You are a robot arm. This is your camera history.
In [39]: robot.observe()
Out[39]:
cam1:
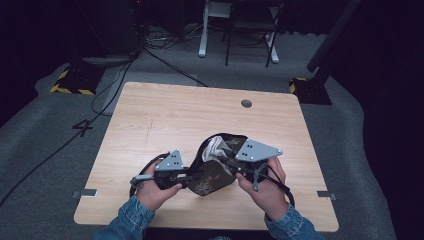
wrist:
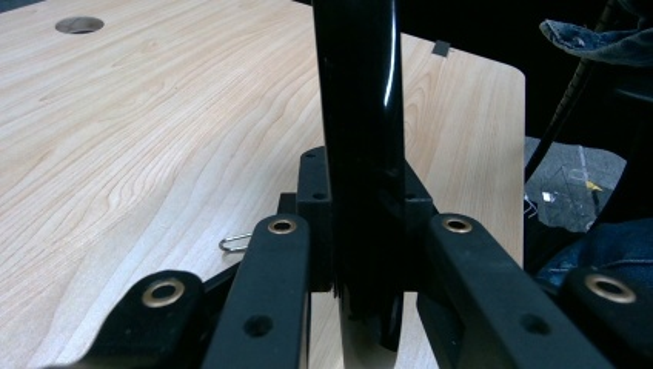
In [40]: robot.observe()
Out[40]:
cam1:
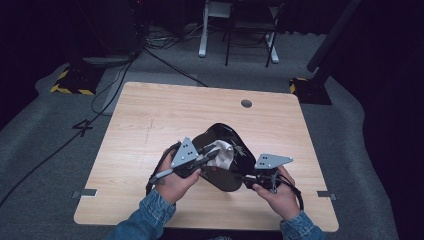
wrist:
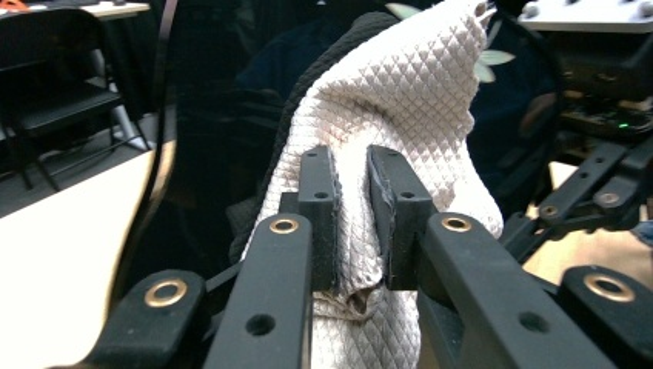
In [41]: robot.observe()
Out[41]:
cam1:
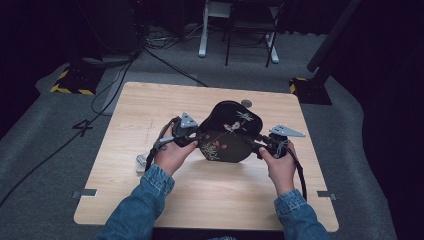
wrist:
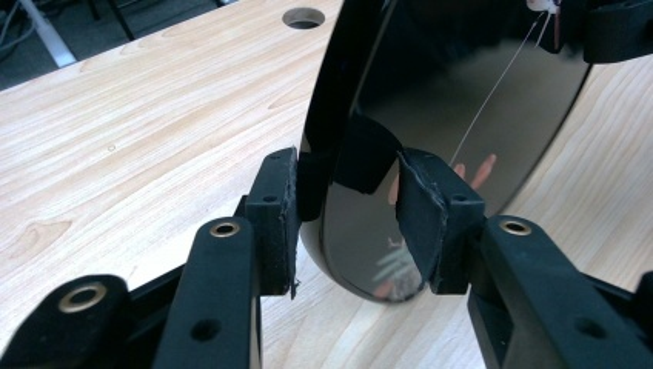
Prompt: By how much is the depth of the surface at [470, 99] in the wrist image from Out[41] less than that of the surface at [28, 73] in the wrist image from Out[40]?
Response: 48.6 inches

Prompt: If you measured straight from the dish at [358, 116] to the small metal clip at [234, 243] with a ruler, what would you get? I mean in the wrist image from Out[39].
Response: approximately 6.8 inches

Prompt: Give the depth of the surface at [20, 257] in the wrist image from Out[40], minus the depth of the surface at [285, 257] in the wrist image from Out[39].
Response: 10.2 inches

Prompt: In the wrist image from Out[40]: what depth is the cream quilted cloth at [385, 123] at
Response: approximately 4.4 inches

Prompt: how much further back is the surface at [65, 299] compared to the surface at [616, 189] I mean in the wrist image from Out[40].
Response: approximately 5.7 inches

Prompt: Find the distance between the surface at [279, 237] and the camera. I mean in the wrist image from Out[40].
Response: approximately 2.7 inches

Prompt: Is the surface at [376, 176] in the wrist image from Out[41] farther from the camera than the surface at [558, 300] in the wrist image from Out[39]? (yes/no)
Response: yes

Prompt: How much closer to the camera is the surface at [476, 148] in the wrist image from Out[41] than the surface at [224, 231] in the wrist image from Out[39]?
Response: 2.6 inches

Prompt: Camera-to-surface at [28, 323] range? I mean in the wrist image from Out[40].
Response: approximately 10.5 inches

